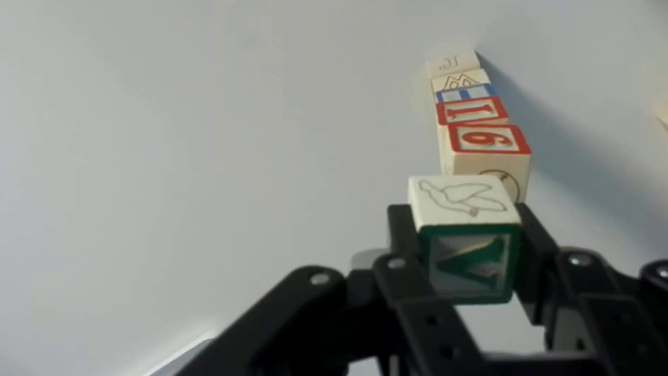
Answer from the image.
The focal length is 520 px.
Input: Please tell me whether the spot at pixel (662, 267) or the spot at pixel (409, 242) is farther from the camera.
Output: the spot at pixel (409, 242)
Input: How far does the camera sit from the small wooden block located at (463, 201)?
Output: 161mm
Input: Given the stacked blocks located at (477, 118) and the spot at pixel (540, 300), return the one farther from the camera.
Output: the stacked blocks located at (477, 118)
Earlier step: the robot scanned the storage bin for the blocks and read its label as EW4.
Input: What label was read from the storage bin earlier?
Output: EW4
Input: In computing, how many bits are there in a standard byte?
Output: A standard byte contains eight bits.
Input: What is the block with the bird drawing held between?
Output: The black gripper fingers
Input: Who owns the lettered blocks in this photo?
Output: The photo can't tell that
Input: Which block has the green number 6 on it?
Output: None; the 6 is red
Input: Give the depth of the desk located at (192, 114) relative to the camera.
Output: 361mm
